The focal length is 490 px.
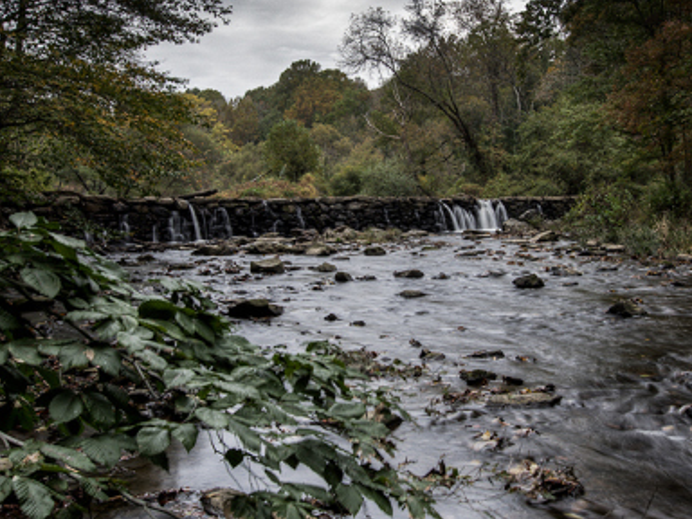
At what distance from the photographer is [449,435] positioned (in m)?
2.77

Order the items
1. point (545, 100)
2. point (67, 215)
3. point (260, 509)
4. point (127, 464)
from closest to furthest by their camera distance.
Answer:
point (260, 509) < point (127, 464) < point (67, 215) < point (545, 100)

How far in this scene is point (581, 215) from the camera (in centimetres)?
1470

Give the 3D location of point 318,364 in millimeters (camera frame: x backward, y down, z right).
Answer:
(-1238, 259, -65)

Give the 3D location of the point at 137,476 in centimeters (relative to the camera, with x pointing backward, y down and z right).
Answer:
(-237, 99, -94)

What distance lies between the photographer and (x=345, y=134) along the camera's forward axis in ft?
164

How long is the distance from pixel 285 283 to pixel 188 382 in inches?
286

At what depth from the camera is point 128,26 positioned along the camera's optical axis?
7.30 m

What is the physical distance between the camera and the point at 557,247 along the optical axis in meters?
12.5

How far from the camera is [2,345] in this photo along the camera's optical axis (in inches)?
40.8

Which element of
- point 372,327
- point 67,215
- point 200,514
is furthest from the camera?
point 67,215

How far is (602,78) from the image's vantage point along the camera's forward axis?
15959mm

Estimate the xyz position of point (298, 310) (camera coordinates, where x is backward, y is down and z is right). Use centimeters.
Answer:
(-625, 63, -58)

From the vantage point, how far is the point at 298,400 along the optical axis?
3.72 ft

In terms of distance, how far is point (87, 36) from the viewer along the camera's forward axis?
22.4 feet

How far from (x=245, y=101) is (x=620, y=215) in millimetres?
51397

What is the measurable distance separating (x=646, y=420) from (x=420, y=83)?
85.2 feet

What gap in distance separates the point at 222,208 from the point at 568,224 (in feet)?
37.5

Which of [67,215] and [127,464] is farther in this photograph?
[67,215]

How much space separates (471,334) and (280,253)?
824 cm

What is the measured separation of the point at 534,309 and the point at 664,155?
982 centimetres

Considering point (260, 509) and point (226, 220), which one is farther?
point (226, 220)

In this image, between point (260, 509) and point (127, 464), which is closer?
point (260, 509)
